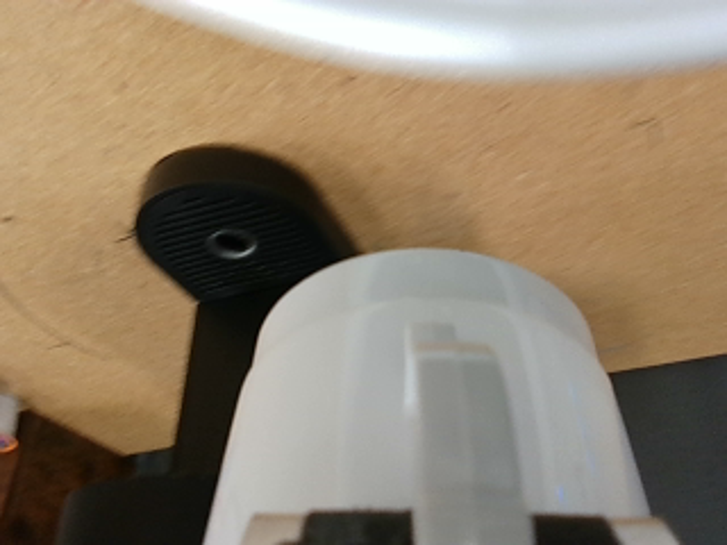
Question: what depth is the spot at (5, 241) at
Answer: 481mm

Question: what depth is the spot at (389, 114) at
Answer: 386mm

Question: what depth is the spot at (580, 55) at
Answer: 128mm

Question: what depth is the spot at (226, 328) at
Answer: 465mm

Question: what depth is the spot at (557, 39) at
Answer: 127mm

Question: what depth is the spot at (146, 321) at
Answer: 567mm

